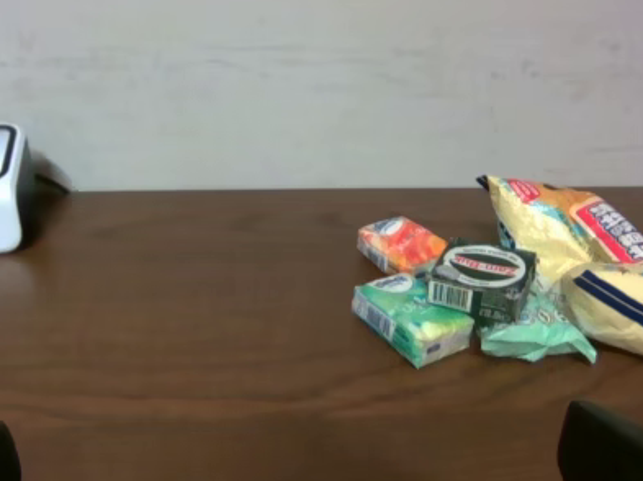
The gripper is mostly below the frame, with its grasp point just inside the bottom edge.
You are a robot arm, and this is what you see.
Prompt: Measured only along the gripper's pointing direction, how far away from the fingertips is the yellow chip bag at pixel (632,308) in inches? Use a full sentence.
Response: In the gripper's forward direction, the gap from the tips to the yellow chip bag at pixel (632,308) measures 9.0 inches.

Prompt: Measured only along the gripper's pointing direction, how far away from the fingertips is the green pack at pixel (424,329) in inches? Use a full sentence.
Response: In the gripper's forward direction, the gap from the tips to the green pack at pixel (424,329) measures 9.3 inches.

Prompt: Should the hand be moved left or right to match up with the yellow chip bag at pixel (632,308)? Use a full sentence.
Response: With respect to the fingers, the yellow chip bag at pixel (632,308) is located on the right.

Prompt: Which way, and how far, should the hand shift sideways to be centered on the green pack at pixel (424,329) in inches? Use a full sentence.
Response: The arm's lateral step to align the jaws with the green pack at pixel (424,329) is 3.8 inches to the right.

